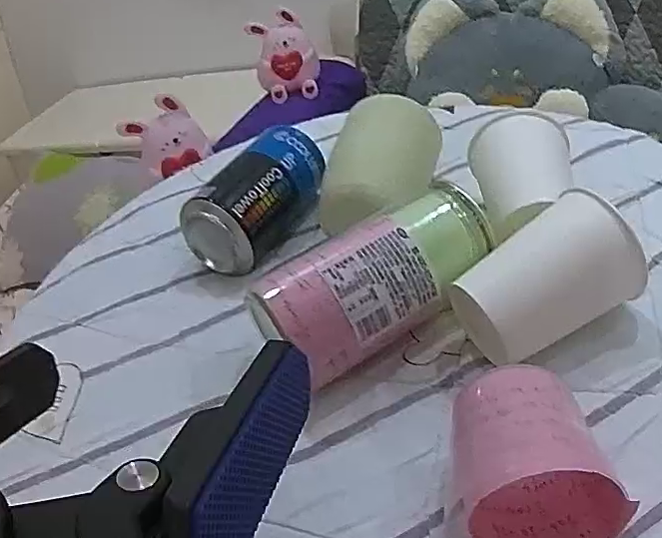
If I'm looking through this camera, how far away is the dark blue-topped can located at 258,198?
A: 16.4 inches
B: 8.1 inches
A

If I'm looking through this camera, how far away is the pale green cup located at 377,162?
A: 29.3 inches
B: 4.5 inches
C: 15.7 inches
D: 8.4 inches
C

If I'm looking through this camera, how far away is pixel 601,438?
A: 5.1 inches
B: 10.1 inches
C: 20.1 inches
B

